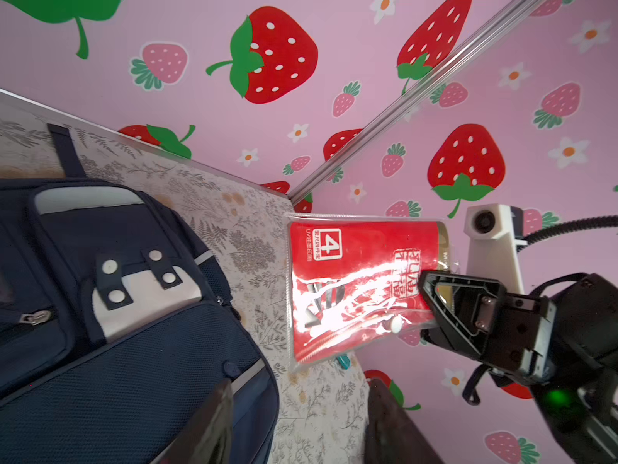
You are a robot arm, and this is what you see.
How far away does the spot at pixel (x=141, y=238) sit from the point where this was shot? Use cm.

33 centimeters

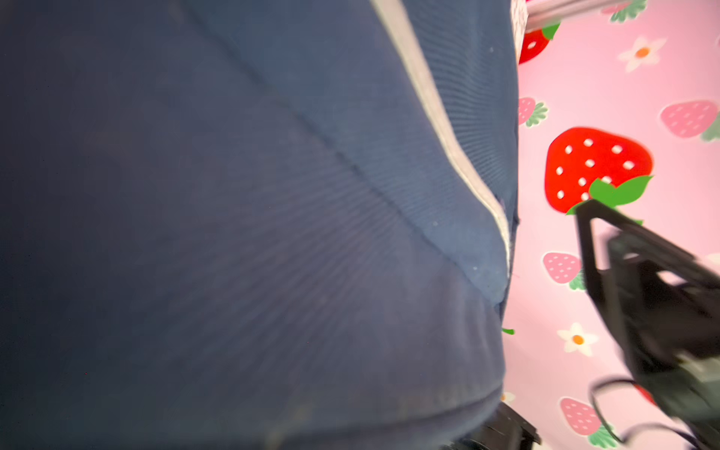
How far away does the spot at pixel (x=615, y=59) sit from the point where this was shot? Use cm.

53 centimeters

